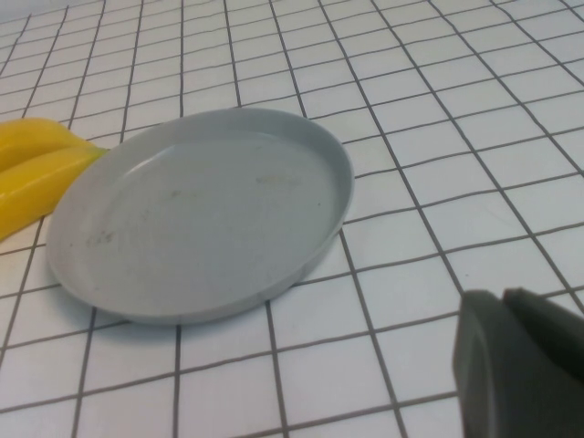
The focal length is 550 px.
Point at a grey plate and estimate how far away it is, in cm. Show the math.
Location: (199, 219)
Endpoints: (50, 265), (352, 170)
Size in pixels = sqrt((352 - 50)^2 + (265 - 170)^2) = 317 px
Actual size ≈ 18.8 cm
Distance = focal length * actual size / size in pixels = 550 * 18.8 / 317 = 32.6 cm
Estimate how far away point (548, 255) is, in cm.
28.9
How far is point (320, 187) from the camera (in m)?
0.354
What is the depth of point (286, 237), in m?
0.326
